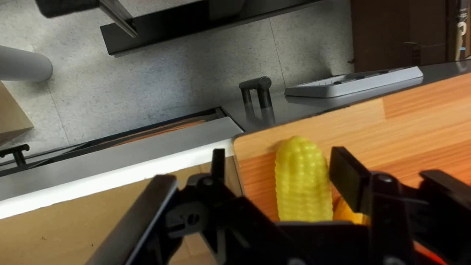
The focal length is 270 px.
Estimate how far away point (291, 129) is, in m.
0.187
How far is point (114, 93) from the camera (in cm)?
76.8
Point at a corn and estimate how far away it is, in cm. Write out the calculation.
Position in the image: (301, 172)
Edges: (275, 181), (328, 177)
Apparent span = √((328 - 275)² + (181 - 177)²) = 53 px
Real span ≈ 3.1 cm
Depth = focal length × real span / apparent span = 270 × 3.1 / 53 = 15.8 cm
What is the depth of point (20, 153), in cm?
58.9
